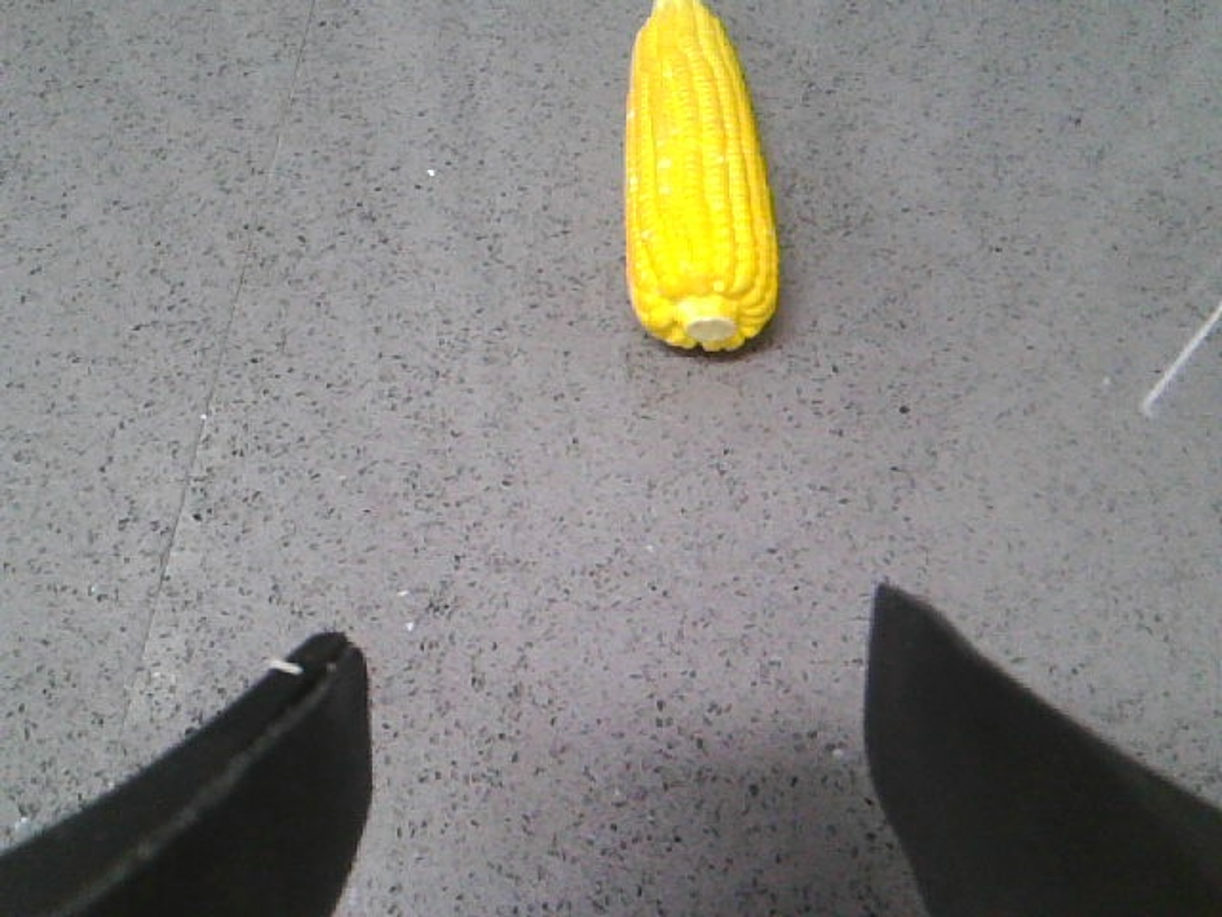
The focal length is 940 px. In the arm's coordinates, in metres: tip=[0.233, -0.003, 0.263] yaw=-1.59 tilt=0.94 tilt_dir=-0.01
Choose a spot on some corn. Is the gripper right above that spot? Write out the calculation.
Corn: pixel (697, 199)
Where the gripper would land: (636, 886)
Error right in the image ≈ 0.026 m
Error up in the image ≈ 0.200 m
Image right, in the arm's axes = (cos(yaw), sin(yaw)) = (cos(-1.59), sin(-1.59)) = (-0.019, -1.000)
Image up, in the arm's axes = (-sin(yaw), cos(yaw)) = (1.000, -0.019)
Move = error right × image right + error up × image up = 0.026 × (-0.019, -1.000) + 0.200 × (1.000, -0.019) = (0.200, -0.030) m
New position = tip + move = (0.233, -0.003) + (0.200, -0.030) = (0.433, -0.033) m
Distance to move = √(0.200² + (-0.030)²) = 0.202 m
Lined up (within 0.02 m)? 0.202 ≥ 0.02, so no
